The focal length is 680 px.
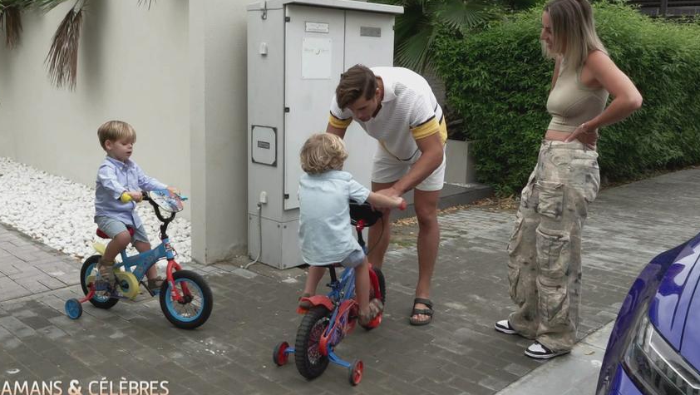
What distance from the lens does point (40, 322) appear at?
4232 mm

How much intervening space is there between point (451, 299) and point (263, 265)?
1577 millimetres

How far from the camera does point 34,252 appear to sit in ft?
19.0

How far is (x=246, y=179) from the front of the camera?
5676 mm

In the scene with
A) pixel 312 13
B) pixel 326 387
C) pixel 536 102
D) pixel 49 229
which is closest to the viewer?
pixel 326 387

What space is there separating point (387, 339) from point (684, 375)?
7.32 ft

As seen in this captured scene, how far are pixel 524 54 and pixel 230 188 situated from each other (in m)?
4.20

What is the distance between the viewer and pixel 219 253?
5.57m

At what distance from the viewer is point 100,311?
175 inches

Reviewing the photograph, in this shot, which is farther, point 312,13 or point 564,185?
point 312,13

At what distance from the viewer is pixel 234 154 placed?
18.3ft

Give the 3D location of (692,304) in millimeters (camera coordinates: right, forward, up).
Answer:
(1125, 2242, -352)

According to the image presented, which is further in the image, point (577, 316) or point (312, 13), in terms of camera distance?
point (312, 13)

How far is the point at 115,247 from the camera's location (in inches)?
164

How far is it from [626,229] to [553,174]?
4074 mm

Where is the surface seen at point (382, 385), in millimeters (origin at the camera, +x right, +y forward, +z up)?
(169, 3525, -968)

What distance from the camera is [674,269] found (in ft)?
8.43

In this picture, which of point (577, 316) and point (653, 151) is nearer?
point (577, 316)

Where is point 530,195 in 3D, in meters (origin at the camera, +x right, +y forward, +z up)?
(1.03, 3.87, 0.01)

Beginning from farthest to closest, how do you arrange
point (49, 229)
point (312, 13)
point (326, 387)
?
point (49, 229), point (312, 13), point (326, 387)

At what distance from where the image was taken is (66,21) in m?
7.90

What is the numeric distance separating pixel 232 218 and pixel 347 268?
2119mm

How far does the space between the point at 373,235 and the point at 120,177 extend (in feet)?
5.29
